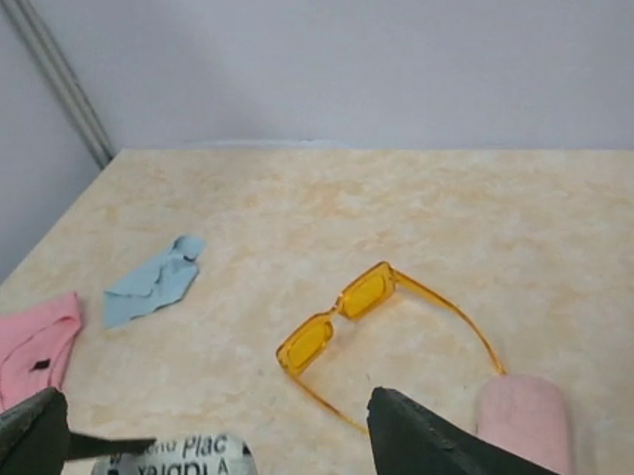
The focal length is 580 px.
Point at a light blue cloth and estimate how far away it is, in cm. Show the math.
Position in the image: (158, 281)
Edge pixels: (105, 321), (199, 254)
Apparent span = √((199 - 105)² + (321 - 254)²) = 115 px
True span ≈ 14.3 cm
Distance = focal length × true span / apparent span = 580 × 14.3 / 115 = 72.1 cm
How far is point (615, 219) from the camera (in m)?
0.547
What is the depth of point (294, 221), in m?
0.711
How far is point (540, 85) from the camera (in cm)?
60.2
